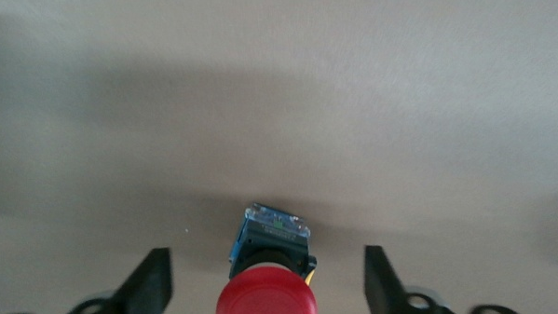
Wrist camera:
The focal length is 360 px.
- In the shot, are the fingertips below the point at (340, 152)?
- Yes
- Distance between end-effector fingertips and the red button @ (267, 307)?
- Roughly 3.4 centimetres
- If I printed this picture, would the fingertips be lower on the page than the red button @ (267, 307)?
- No
